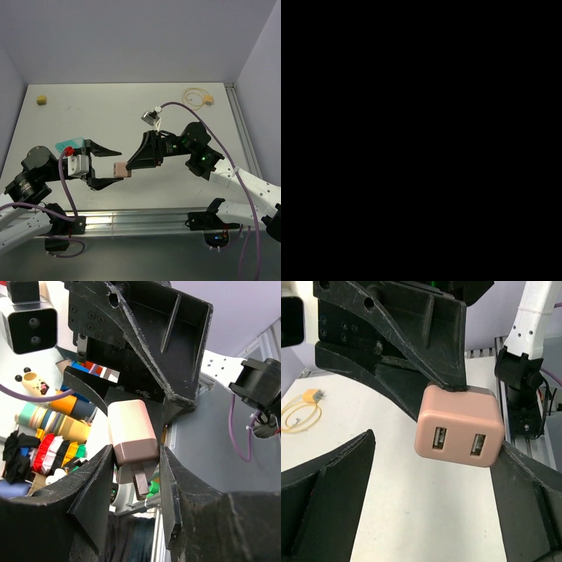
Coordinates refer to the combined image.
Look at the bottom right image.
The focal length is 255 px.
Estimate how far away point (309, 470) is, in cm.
8.8
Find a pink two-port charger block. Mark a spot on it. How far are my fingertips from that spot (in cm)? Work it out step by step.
Where the fingertips would meet: at (431, 439), depth ≈ 14.9 cm
Pink two-port charger block: at (458, 434), depth ≈ 11.9 cm
Ahead = object depth - fingertip depth = 11.9 - 14.9 = -3.0 cm
Right of the fingertips ≈ 1.4 cm
Down from the fingertips ≈ -0.6 cm
Distance = √(ahead² + right² + down²) = √((-3.0)² + 1.4² + (-0.6)²) = 3.4 cm
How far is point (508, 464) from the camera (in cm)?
10.6
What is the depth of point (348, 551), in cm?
11.2
